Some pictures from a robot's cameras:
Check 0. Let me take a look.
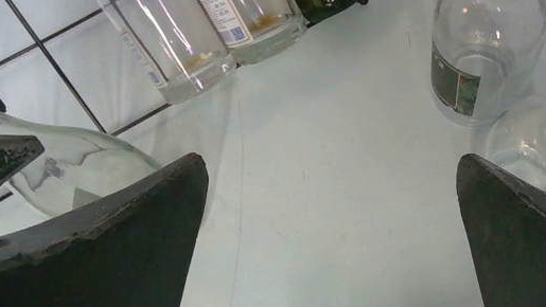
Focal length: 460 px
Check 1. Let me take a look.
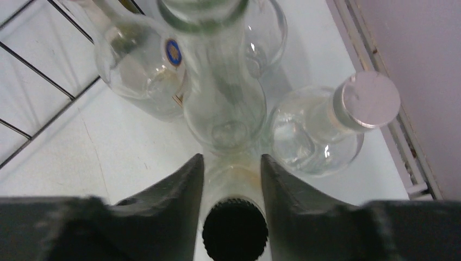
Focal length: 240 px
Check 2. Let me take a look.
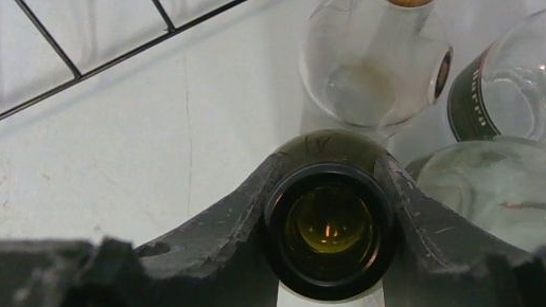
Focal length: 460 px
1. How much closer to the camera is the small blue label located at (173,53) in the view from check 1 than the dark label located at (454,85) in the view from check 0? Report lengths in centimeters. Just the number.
16.5
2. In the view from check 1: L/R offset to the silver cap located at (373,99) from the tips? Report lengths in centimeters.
right 7.9
